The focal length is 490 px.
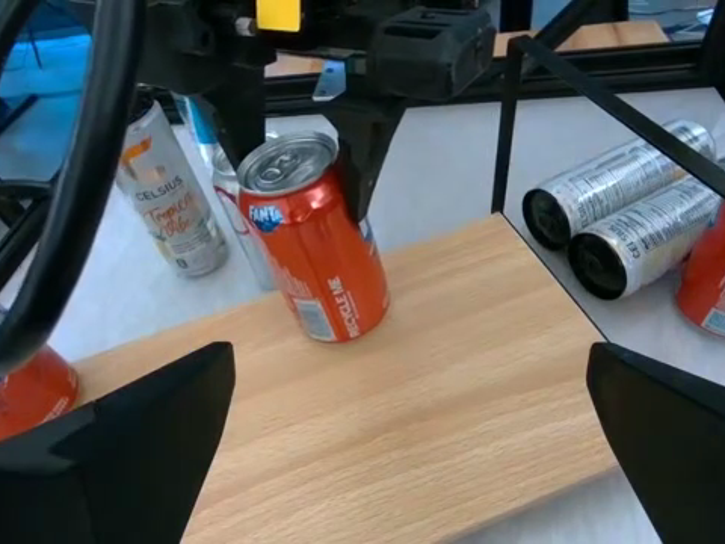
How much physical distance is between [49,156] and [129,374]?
267.7 centimetres

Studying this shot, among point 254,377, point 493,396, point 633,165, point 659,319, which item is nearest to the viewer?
point 493,396

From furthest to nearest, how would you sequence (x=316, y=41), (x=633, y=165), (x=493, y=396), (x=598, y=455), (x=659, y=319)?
1. (x=633, y=165)
2. (x=659, y=319)
3. (x=493, y=396)
4. (x=598, y=455)
5. (x=316, y=41)

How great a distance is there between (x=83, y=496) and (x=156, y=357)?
0.30m

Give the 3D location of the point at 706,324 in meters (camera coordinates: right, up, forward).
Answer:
(0.234, -0.035, 0.329)

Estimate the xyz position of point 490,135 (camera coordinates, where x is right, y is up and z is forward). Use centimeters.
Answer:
(13.8, 14.7, 52.8)

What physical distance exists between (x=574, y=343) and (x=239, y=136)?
231 millimetres

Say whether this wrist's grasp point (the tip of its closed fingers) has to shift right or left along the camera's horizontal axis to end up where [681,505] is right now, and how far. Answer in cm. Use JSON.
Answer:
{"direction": "right", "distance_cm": 4.2}

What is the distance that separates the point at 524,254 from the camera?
0.35 m

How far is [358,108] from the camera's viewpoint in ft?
0.70

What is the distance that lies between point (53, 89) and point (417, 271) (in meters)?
3.51

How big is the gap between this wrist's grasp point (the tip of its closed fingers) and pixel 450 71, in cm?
10.9

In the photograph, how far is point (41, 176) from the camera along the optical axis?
2.36 metres

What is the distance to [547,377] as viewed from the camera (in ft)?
0.94

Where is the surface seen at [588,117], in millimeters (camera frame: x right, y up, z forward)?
(243, 167, 525)

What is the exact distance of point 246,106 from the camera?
26.3 cm

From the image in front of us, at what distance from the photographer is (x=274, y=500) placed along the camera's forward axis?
0.850 ft

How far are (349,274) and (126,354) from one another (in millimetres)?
180

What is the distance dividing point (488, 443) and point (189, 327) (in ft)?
0.72

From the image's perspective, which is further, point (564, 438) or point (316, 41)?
point (564, 438)

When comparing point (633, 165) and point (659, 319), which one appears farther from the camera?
point (633, 165)

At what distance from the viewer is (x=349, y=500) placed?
25.4cm

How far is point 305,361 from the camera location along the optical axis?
31.7 centimetres

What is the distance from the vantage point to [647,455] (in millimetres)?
86

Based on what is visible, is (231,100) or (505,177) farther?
(505,177)

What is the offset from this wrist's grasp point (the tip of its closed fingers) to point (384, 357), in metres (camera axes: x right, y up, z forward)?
(0.004, -0.034, 0.202)

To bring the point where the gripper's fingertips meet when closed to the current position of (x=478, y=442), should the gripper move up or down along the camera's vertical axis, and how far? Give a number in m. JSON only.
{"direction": "down", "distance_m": 0.073}
